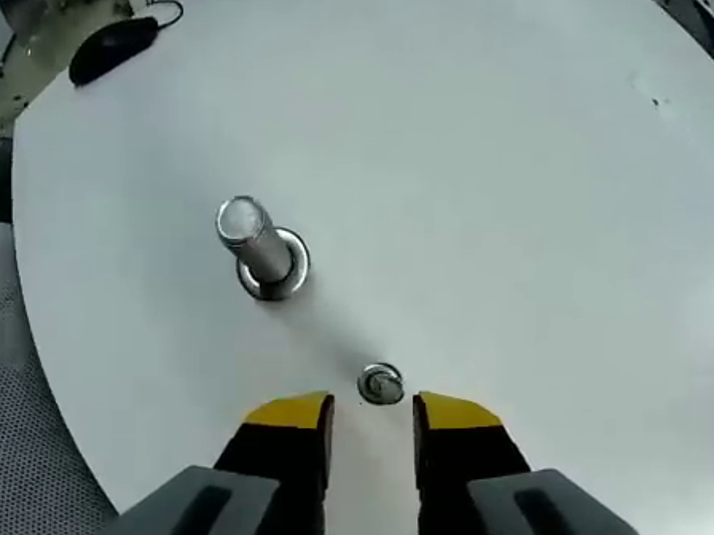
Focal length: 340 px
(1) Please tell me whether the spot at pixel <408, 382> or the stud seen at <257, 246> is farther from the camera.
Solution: That's the spot at pixel <408, 382>.
